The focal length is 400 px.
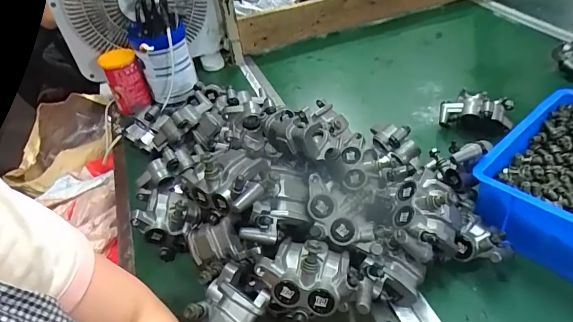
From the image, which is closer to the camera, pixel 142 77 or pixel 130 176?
pixel 130 176

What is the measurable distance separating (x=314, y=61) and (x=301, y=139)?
0.501m

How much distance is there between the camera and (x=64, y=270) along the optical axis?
26.6 centimetres

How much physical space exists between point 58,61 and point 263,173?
123.4cm

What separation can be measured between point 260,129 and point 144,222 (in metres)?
0.187

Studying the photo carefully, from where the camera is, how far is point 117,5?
29.14 inches

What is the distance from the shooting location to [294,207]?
43.0 centimetres

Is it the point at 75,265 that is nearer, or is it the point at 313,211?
the point at 75,265

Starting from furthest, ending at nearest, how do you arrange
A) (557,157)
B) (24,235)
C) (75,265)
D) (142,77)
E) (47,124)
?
(47,124), (142,77), (557,157), (75,265), (24,235)

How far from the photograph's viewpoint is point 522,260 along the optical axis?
0.462 metres

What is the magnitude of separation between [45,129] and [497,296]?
3.530 feet

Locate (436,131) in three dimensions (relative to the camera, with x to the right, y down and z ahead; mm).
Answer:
(255, -51, 674)

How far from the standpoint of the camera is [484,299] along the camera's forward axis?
43.7 centimetres

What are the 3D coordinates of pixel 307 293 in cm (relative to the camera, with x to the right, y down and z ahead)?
(2.0, 12.3, 36.9)

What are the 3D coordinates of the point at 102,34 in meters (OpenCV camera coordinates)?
(-0.353, -0.243, 0.761)

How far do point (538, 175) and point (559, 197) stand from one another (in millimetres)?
37

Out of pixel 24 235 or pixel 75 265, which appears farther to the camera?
pixel 75 265

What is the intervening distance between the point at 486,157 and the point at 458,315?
0.191 meters

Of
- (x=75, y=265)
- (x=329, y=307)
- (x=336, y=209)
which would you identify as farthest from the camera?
(x=336, y=209)

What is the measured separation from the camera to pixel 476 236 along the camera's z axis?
0.451 meters

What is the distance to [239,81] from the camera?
0.887m

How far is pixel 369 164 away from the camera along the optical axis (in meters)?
0.493

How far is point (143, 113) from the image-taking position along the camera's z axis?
0.659 m
